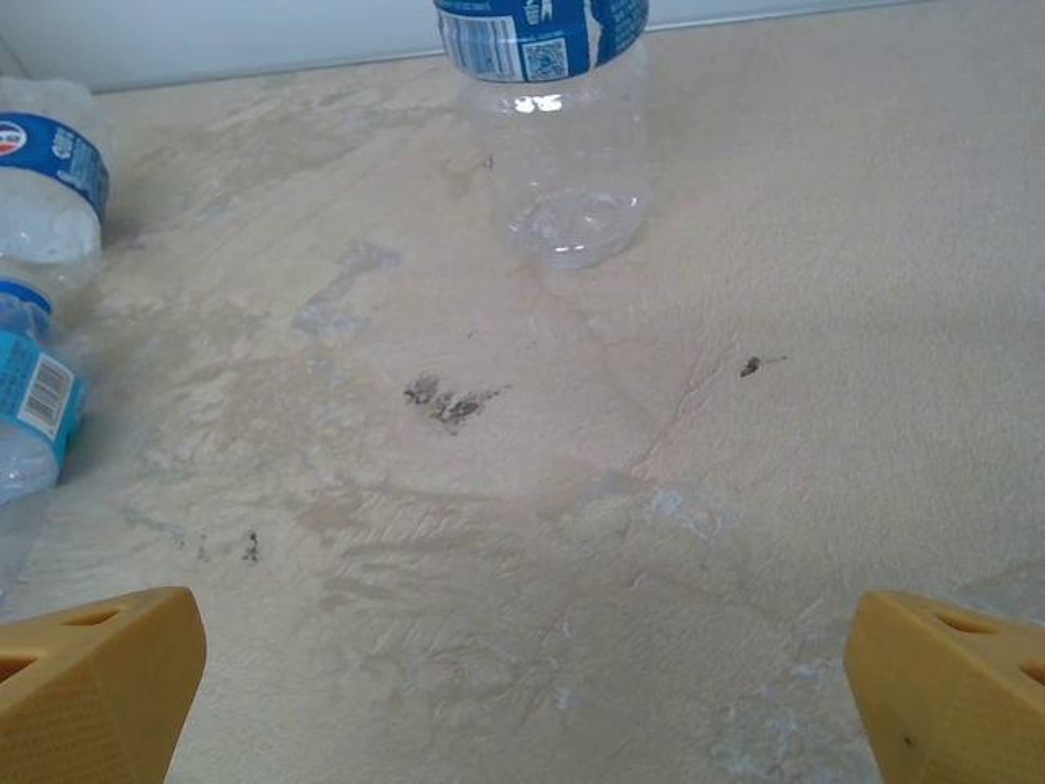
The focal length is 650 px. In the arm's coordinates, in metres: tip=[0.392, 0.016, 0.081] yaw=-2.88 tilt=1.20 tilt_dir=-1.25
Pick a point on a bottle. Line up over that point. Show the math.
Bottle: at (552, 98)
Going straight down, the gripper lands at: (573, 737)
Error right in the picture ≈ 0.010 m, after correcting for the viewing angle (in raw pixels, the point is left of the landing spot)
Error up in the picture ≈ 0.161 m
Picture right, in the arm's axes = (cos(yaw), sin(yaw)) = (cos(-2.88), sin(-2.88)) = (-0.966, -0.259)
Picture up, in the arm's axes = (-sin(yaw), cos(yaw)) = (0.259, -0.966)
Move = error right · picture right + error up · picture up = 0.010 · (-0.966, -0.259) + 0.161 · (0.259, -0.966) = (0.032, -0.158) m
New position = tip + move = (0.392, 0.016) + (0.032, -0.158) = (0.424, -0.142) m
Distance to move = √(0.032² + (-0.158)²) = 0.161 m
Already lined up (within 0.02 m)? 0.161 ≥ 0.02, so no
